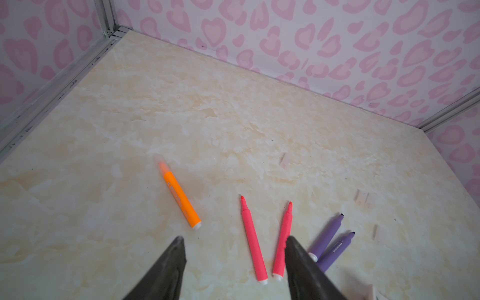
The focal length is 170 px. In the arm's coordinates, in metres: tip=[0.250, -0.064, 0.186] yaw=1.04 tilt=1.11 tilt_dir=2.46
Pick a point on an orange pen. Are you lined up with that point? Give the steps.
Orange pen: pixel (190, 215)
Spot straight below the gripper: (194, 267)
Gap right in the picture ≈ -0.015 m
Gap up in the picture ≈ 0.061 m
Picture right, in the arm's axes = (cos(yaw), sin(yaw)) = (cos(1.04), sin(1.04)) = (0.506, 0.862)
Picture up, in the arm's axes = (-sin(yaw), cos(yaw)) = (-0.862, 0.506)
Move = gap right × picture right + gap up × picture up = -0.015 × (0.506, 0.862) + 0.061 × (-0.862, 0.506) = (-0.060, 0.018) m
New position = tip + move = (0.250, -0.064) + (-0.060, 0.018) = (0.190, -0.046) m
Distance to move = √((-0.060)² + 0.018²) = 0.063 m
Lined up (within 0.02 m)? 0.063 ≥ 0.02, so no
